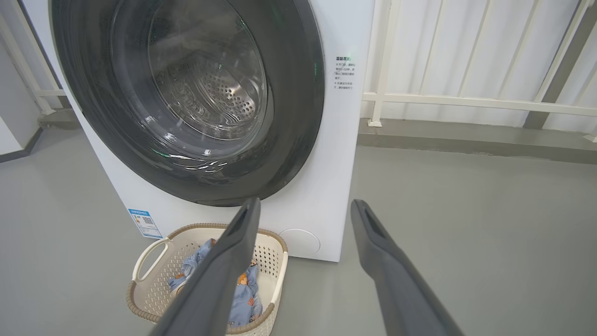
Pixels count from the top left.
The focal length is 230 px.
Prompt: The point at x=101, y=310 — depth, in centimeters? Answer in a sentence.
Response: Seen from the camera, the point at x=101, y=310 lies at a depth of 49.2 centimeters.

Prompt: ok so the point at x=306, y=300 and the point at x=358, y=60, which one is further away from the camera in this shot
Answer in a sentence.
Response: Of the point at x=306, y=300 and the point at x=358, y=60, the camera is farther from the point at x=306, y=300.

Prompt: How far into the scene is the point at x=272, y=50, counting from the camera, in centimeters? Answer in a sentence.
Response: Relative to the camera, the point at x=272, y=50 sits at a depth of 31.5 centimeters.

Prompt: How far would I have to move to get from the point at x=123, y=169 to the point at x=358, y=60 in a straight line, in centimeters? Answer in a sentence.
Response: distance from the point at x=123, y=169 to the point at x=358, y=60 is roughly 53.9 centimeters

